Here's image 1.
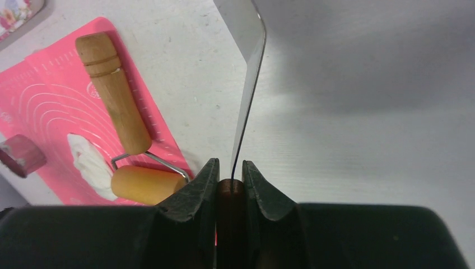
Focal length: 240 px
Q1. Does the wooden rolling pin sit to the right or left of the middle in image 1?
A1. Left

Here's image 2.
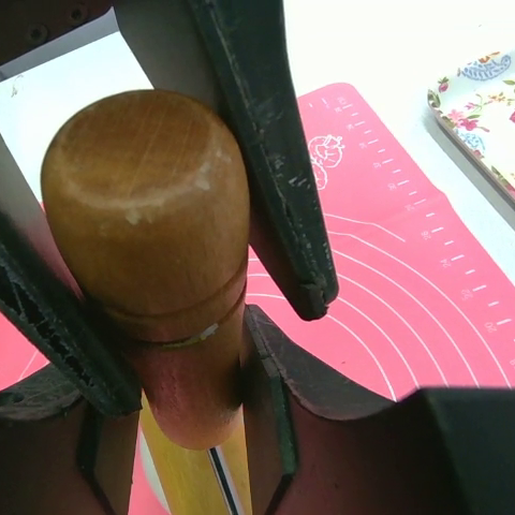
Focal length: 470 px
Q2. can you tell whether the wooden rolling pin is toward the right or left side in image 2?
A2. Left

